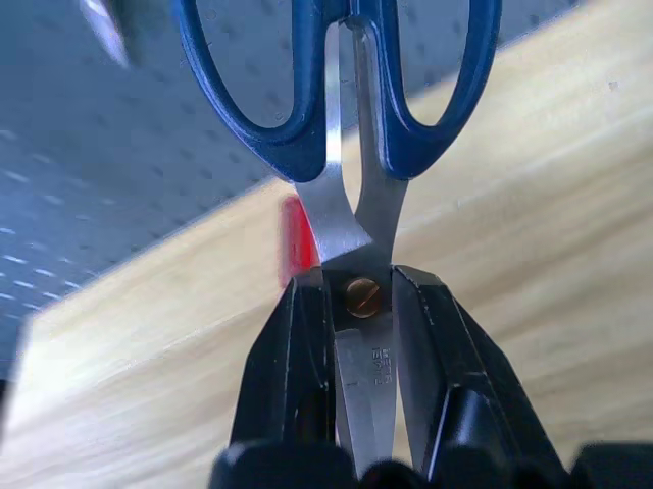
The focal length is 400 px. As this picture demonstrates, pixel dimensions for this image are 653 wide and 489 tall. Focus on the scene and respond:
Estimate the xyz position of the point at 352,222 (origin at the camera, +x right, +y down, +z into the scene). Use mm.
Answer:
(6, -6, 98)

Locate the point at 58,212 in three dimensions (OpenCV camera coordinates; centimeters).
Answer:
(-20.1, -2.6, 29.8)

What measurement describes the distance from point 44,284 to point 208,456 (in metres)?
0.24

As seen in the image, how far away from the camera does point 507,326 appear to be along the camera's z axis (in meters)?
0.19

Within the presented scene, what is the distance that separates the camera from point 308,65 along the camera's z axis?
90mm

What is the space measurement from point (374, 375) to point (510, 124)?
0.656 feet

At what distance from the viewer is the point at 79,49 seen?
0.699ft

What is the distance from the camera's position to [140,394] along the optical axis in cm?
28.1

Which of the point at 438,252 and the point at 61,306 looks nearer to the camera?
the point at 438,252

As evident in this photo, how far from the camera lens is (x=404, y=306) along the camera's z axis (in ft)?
0.30

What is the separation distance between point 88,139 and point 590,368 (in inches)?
11.92

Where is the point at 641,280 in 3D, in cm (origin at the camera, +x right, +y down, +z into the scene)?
(13.7, 1.5, 17.4)

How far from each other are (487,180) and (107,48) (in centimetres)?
22.3

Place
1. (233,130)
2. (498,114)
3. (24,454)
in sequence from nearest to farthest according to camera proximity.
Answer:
(233,130) < (498,114) < (24,454)

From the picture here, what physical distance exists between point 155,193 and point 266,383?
273 millimetres

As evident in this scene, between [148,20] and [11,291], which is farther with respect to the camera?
[11,291]

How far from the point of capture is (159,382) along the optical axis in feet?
0.91

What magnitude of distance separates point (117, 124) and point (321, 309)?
0.23 metres

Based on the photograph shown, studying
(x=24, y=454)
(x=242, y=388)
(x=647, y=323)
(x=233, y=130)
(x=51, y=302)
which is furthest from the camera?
(x=51, y=302)

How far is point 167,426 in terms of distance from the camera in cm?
25.8

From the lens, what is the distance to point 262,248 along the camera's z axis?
0.951 ft

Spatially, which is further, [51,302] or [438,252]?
[51,302]

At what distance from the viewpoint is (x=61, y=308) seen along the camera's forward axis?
378mm
